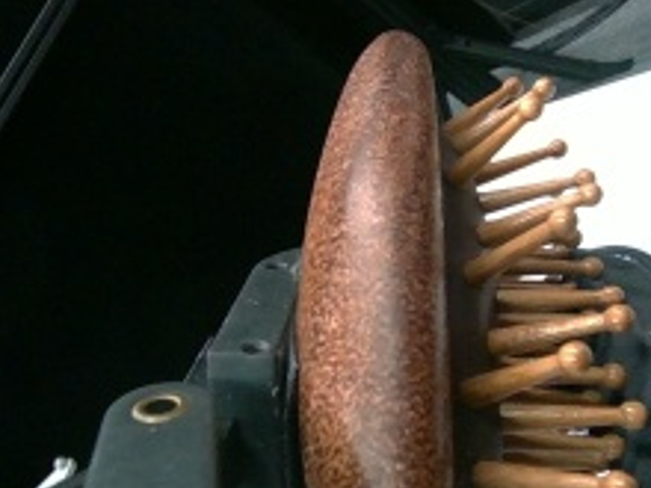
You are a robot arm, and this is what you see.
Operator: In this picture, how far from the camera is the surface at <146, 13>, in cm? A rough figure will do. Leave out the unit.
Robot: 133
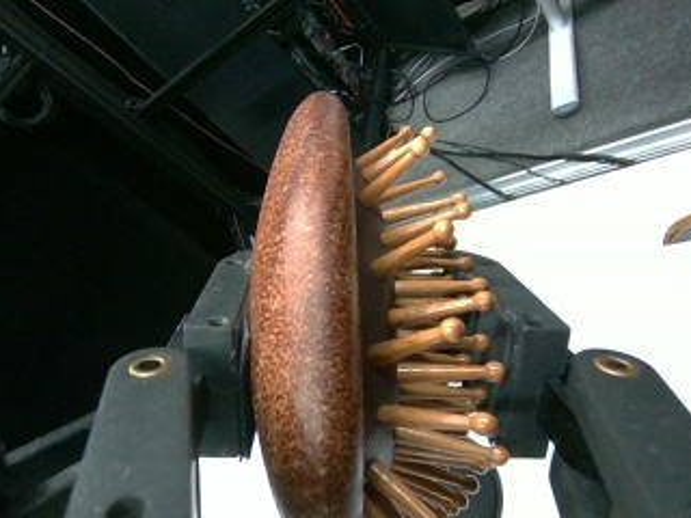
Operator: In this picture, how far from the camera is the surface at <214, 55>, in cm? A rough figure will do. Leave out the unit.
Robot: 111
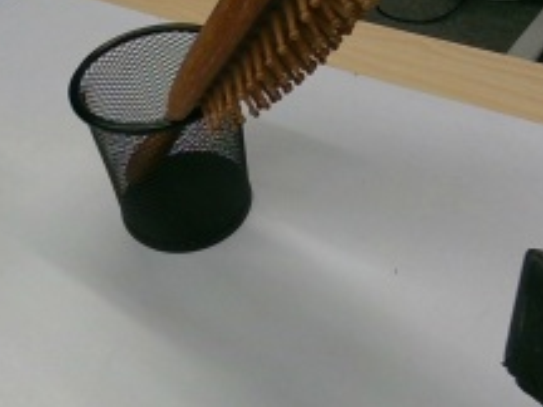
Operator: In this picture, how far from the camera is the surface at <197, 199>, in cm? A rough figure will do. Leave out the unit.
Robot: 29
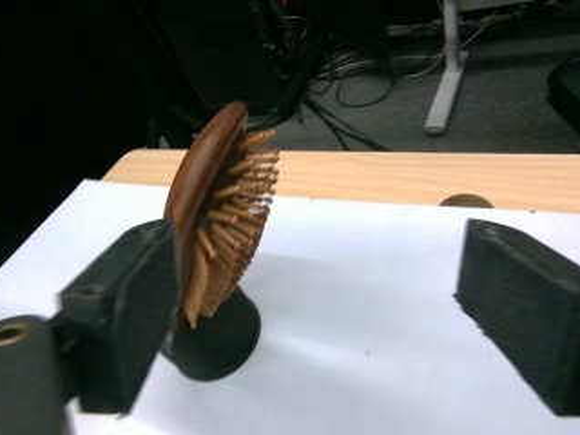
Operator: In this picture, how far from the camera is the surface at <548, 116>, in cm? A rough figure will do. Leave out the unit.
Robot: 127
